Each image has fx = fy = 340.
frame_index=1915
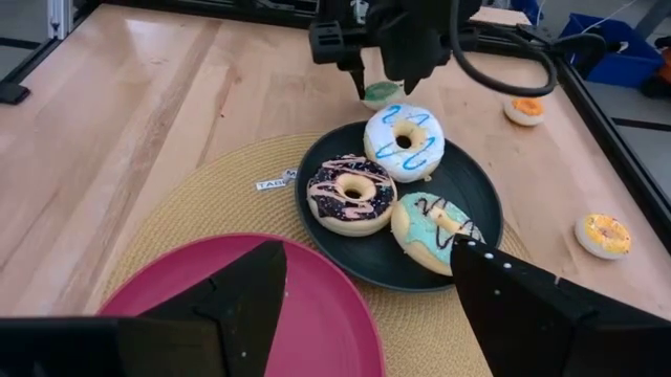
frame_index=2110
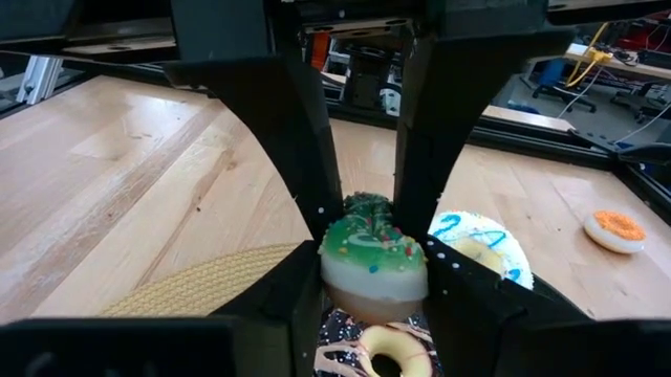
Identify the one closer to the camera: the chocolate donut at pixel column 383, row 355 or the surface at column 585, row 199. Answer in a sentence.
The chocolate donut at pixel column 383, row 355 is closer.
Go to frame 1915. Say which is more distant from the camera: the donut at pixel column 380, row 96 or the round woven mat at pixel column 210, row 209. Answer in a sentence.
The donut is the more distant one.
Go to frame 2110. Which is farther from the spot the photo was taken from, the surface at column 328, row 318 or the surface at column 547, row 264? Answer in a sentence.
The surface at column 547, row 264 is further.
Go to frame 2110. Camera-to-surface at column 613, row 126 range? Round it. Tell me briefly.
115 inches from the camera.
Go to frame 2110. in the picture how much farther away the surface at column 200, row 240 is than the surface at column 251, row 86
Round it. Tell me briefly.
About 7 inches further away.
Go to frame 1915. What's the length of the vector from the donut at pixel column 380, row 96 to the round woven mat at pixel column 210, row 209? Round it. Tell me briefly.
roughly 10 inches
